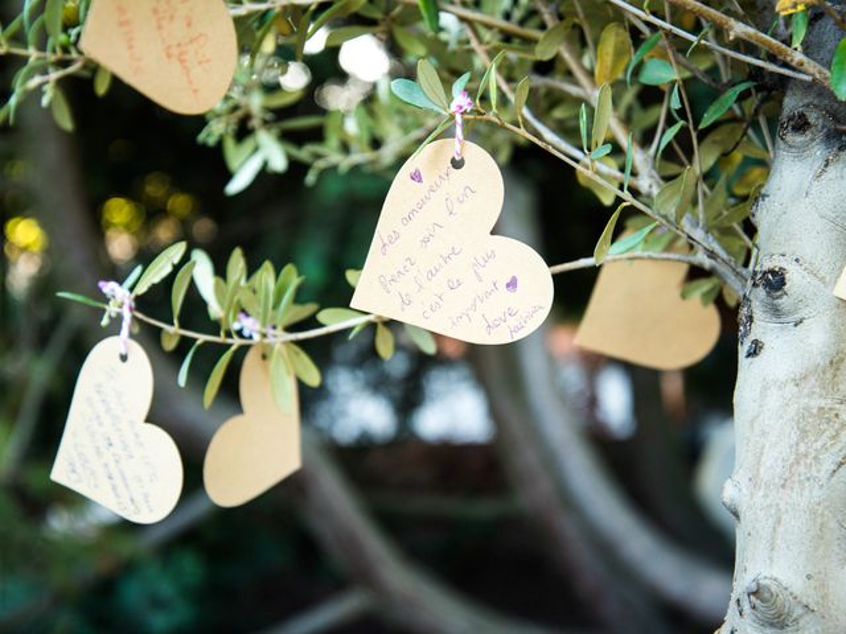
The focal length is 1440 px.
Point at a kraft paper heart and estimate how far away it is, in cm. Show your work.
Location: (451, 254)
Edge pixels: (403, 167), (501, 341)
Size in pixels = √((501 − 403)² + (341 − 167)²) = 200 px
Physical size ≈ 9.9 cm
Distance = focal length × physical size / size in pixels = 1440 × 9.9 / 200 = 71.3 cm
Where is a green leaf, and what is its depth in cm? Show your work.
Location: (282, 379)
Edge pixels: (278, 345), (287, 412)
Size in pixels = √((287 − 278)² + (412 − 345)²) = 68 px
Physical size ≈ 3.7 cm
Distance = focal length × physical size / size in pixels = 1440 × 3.7 / 68 = 78.4 cm
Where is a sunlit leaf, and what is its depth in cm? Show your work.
Location: (217, 377)
Edge pixels: (202, 406), (231, 346)
Size in pixels = √((231 − 202)² + (406 − 346)²) = 67 px
Physical size ≈ 3.5 cm
Distance = focal length × physical size / size in pixels = 1440 × 3.5 / 67 = 75.2 cm
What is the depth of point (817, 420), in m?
0.656
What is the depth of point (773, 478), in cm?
66.1
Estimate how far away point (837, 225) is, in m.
0.670
